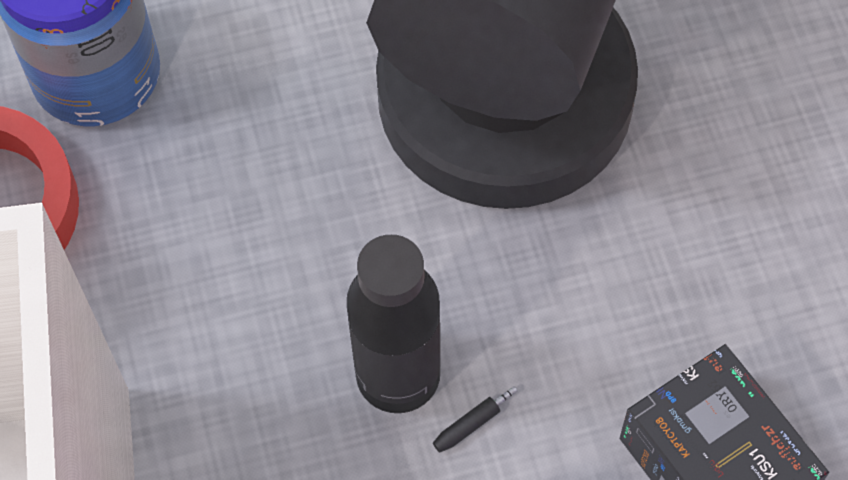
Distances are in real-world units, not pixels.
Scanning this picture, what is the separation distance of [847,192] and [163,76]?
0.379m

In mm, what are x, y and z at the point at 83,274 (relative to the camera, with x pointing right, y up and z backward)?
(-180, -18, -961)

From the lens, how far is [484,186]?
94.8 centimetres

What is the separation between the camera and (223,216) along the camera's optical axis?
97.4cm

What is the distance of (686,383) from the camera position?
2.892 ft

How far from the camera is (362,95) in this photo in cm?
100.4

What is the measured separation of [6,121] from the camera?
0.972 metres

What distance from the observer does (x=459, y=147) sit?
950 millimetres

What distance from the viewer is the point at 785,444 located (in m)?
0.868

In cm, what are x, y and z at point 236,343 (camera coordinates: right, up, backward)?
(-9.7, -5.4, -94.3)

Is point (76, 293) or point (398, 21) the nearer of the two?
point (76, 293)

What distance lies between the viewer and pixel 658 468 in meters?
0.886

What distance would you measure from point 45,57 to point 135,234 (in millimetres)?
107

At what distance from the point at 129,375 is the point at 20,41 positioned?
0.179 meters

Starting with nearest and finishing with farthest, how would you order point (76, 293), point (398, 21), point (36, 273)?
point (36, 273) < point (76, 293) < point (398, 21)

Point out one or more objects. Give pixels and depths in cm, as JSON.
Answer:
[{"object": "plug", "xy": [471, 421], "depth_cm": 91.4}]

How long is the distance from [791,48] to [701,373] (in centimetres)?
22.6
